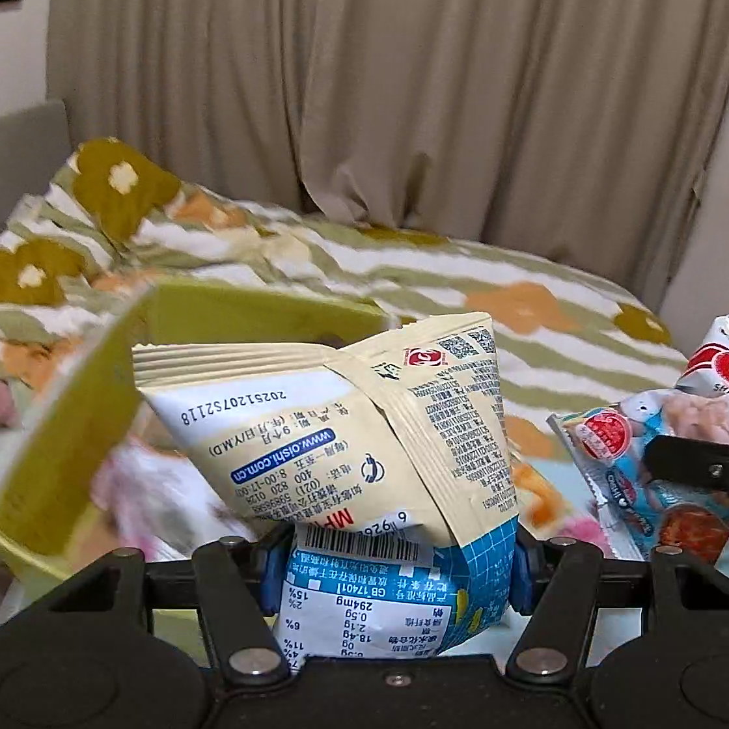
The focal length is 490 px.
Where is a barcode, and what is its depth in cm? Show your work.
Location: (390, 548)
Opposite edges: (304, 538), (419, 550)
Span in pixels = √((419 - 304)² + (550 - 538)²) = 116 px
Actual span ≈ 2.9 cm
Distance = focal length × actual span / span in pixels = 490 × 2.9 / 116 = 12.2 cm
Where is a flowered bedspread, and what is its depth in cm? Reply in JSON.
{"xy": [114, 221], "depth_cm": 98.5}
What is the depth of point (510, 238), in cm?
147.7
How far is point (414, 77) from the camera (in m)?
1.091
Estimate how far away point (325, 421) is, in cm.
10.9
